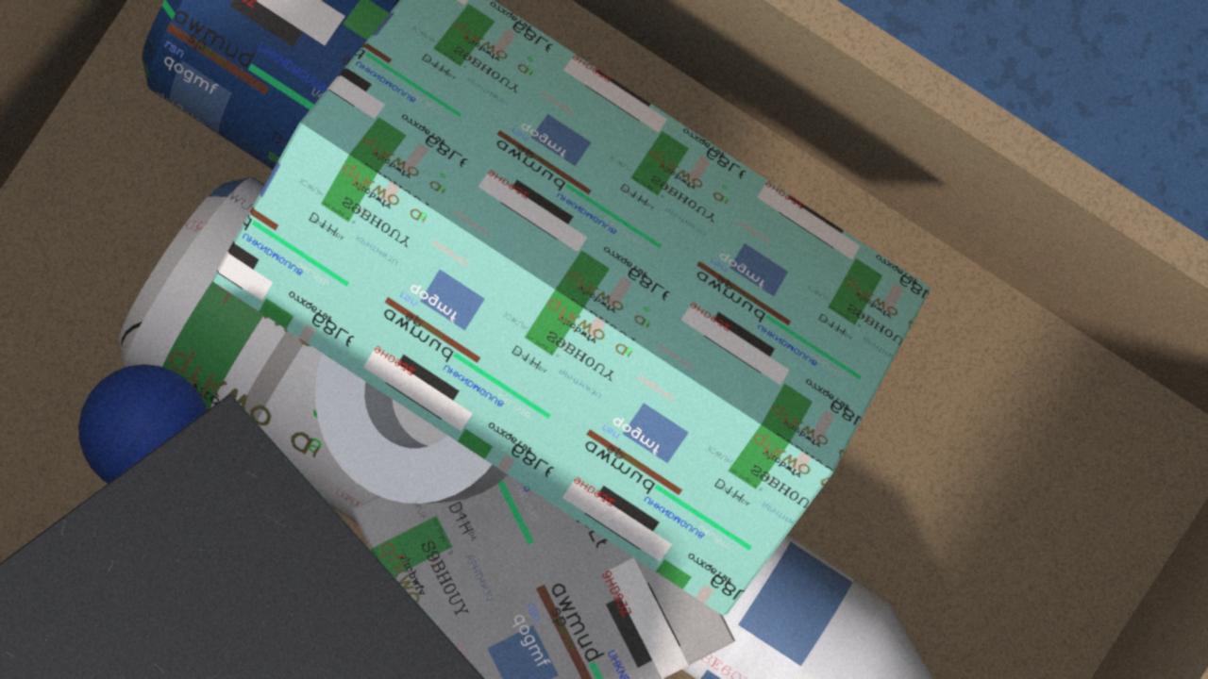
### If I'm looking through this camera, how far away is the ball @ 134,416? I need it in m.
1.191 m

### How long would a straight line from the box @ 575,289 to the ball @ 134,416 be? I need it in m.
0.187 m

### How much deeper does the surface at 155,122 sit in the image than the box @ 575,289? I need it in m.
0.219 m

